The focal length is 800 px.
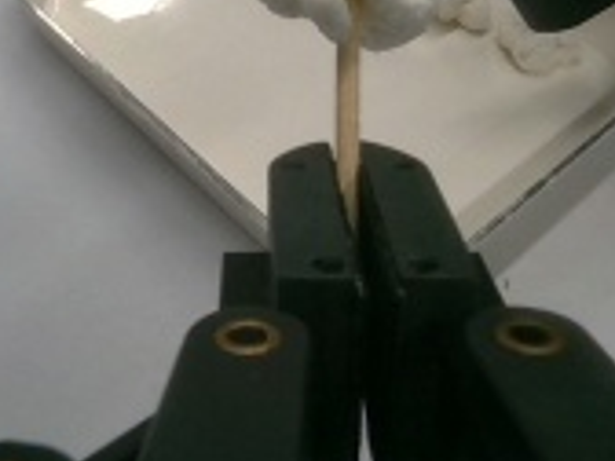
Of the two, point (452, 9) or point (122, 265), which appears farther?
point (452, 9)

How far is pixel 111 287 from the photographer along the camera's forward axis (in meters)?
0.166

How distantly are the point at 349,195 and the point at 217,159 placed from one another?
0.098 meters

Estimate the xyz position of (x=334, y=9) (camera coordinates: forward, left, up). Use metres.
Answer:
(0.098, -0.003, 0.028)

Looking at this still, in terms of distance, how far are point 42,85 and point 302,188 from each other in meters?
0.127

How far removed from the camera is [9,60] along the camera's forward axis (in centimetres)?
20.1

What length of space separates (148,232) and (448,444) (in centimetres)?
11.1

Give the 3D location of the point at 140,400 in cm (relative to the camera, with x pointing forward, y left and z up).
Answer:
(15.2, 3.2, -3.2)

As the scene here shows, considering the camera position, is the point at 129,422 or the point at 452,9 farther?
the point at 452,9

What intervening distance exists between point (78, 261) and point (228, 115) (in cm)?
5.7

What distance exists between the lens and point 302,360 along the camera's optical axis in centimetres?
6.9

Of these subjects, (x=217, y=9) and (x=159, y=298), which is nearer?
(x=159, y=298)

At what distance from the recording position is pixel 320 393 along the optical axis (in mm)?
79

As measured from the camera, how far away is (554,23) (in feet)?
0.637

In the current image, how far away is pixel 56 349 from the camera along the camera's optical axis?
0.155 metres

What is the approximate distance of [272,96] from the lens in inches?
8.20

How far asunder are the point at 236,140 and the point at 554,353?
0.136 metres

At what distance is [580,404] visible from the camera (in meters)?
0.064

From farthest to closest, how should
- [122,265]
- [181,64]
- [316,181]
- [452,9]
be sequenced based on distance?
[452,9] → [181,64] → [122,265] → [316,181]

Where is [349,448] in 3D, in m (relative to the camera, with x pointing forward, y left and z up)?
(0.080, -0.004, -0.021)

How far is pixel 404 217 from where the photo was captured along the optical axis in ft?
0.288

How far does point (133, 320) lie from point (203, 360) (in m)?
0.097

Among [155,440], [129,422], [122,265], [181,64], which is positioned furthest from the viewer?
[181,64]
